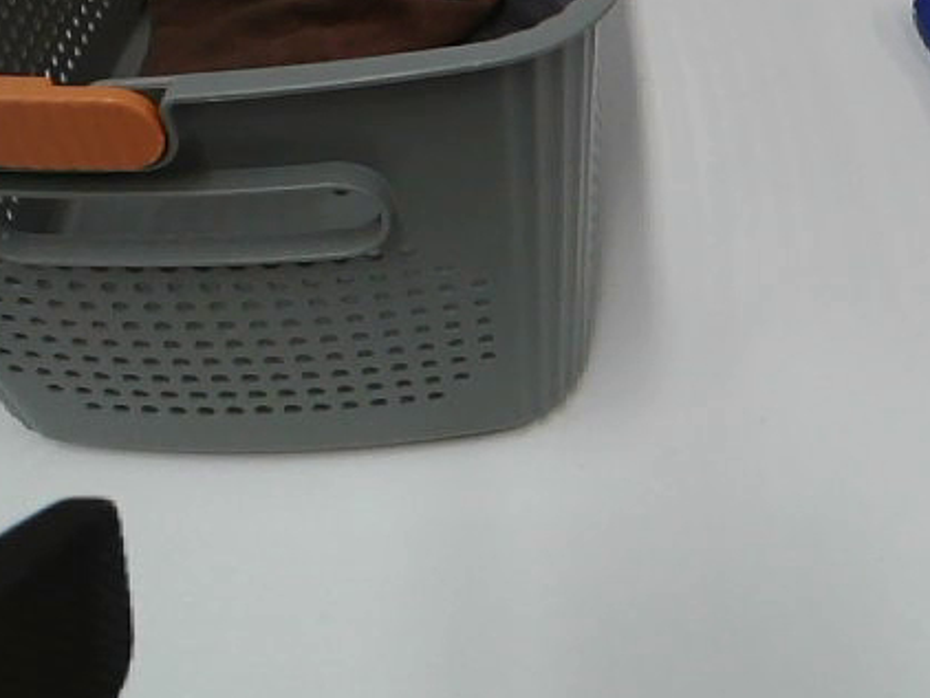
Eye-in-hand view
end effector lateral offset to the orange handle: 13.3 centimetres left
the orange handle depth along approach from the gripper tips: 16.5 centimetres
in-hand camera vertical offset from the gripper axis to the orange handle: 1.7 centimetres up
